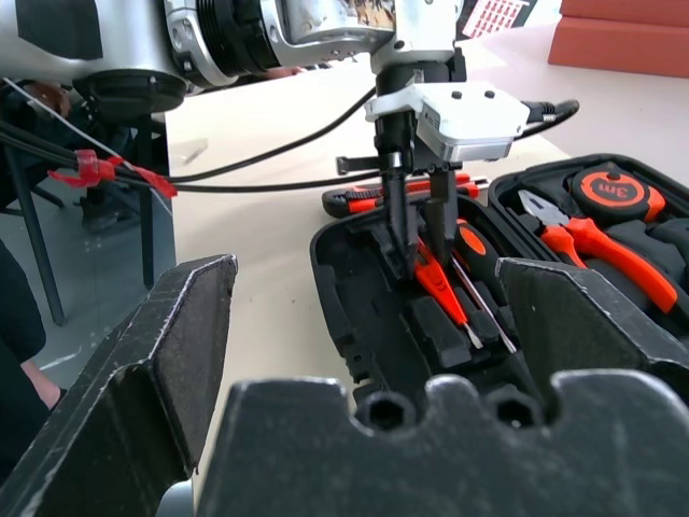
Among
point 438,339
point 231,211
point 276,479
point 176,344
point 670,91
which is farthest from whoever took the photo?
point 670,91

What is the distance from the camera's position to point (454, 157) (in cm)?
21.4

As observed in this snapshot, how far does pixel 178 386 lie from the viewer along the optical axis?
65 millimetres

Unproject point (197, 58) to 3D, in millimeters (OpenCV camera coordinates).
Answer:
(-87, -119, 258)

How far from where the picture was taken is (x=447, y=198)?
0.290 meters

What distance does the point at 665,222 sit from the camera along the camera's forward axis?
0.300 meters

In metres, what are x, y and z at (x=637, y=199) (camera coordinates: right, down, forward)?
(0.225, -0.041, 0.320)

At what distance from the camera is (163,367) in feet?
0.198

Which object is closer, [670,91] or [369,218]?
[369,218]

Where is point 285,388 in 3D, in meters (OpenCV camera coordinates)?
(-0.007, 0.016, 0.052)

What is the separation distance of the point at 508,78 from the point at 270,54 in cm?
44.0

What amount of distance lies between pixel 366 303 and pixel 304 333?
0.048 m

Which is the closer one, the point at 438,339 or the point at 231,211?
the point at 438,339

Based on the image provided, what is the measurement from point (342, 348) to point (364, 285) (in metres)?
0.066

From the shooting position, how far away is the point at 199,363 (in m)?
0.075

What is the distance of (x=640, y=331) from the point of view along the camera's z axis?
6.1cm

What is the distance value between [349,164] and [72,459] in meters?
0.271

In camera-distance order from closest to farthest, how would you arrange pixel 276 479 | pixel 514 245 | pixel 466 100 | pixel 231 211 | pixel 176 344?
pixel 276 479 → pixel 176 344 → pixel 466 100 → pixel 514 245 → pixel 231 211

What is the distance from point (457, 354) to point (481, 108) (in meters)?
0.136

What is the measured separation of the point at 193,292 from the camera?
0.242ft

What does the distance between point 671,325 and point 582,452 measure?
0.899 feet

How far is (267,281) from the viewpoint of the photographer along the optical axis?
0.333m

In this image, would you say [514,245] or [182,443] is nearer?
[182,443]
